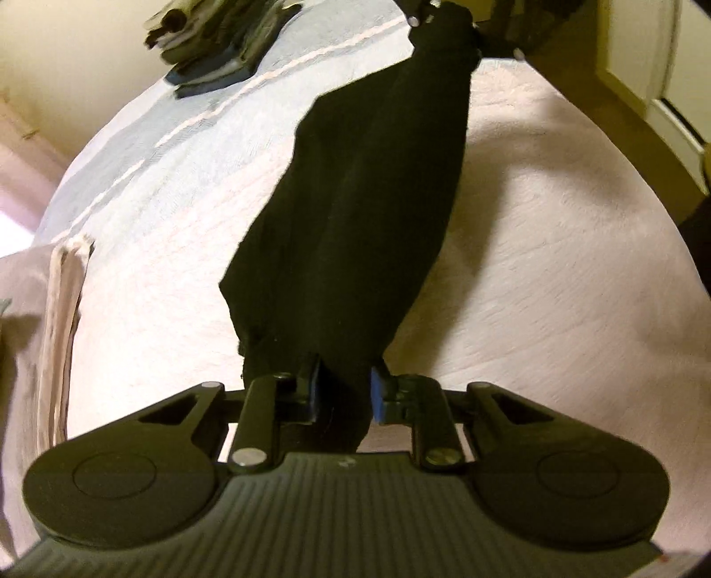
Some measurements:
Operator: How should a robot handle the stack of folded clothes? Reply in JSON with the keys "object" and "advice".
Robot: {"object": "stack of folded clothes", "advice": "Support the stack from underneath and keep it level so the layers don't slide or unfold."}
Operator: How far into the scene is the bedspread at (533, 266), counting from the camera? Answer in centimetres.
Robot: The camera is 21.8 centimetres from the bedspread at (533, 266).
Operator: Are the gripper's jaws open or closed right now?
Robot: The jaws are mostly closed, with only a narrow gap between the tips.
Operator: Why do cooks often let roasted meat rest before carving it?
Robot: Resting helps the meat hold on to more of its juices when it is cut.
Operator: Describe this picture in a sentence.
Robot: A gripper at the bottom of the view is at one end of a piece of black fabric stretched above a pale bed cover, with a stack of folded clothes near the top left.
